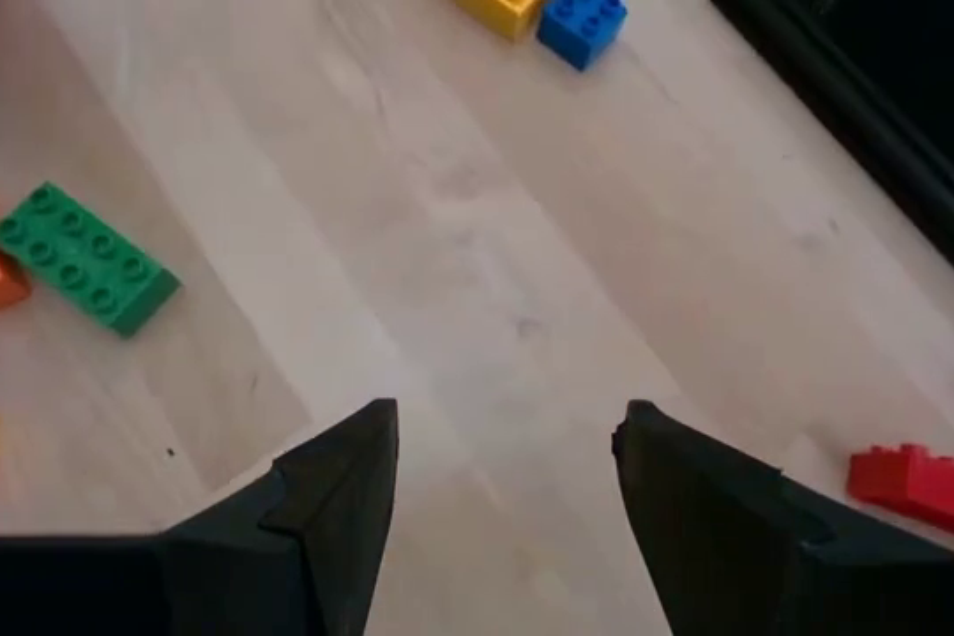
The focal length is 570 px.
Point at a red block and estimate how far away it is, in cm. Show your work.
Location: (917, 484)
Opposite edges: (928, 522), (951, 457)
Apparent span = √((951 - 928)² + (522 - 457)²) = 69 px
Actual span ≈ 2.9 cm
Distance = focal length · actual span / apparent span = 570 · 2.9 / 69 = 24.0 cm
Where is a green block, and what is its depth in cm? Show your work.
Location: (53, 235)
Opposite edges: (16, 210), (154, 311)
Apparent span = √((154 - 16)² + (311 - 210)²) = 171 px
Actual span ≈ 6.7 cm
Distance = focal length · actual span / apparent span = 570 · 6.7 / 171 = 22.3 cm
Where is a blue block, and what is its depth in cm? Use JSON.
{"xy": [580, 27], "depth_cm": 27.9}
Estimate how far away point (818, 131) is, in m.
0.30
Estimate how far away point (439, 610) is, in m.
0.22
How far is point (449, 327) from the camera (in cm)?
25.3
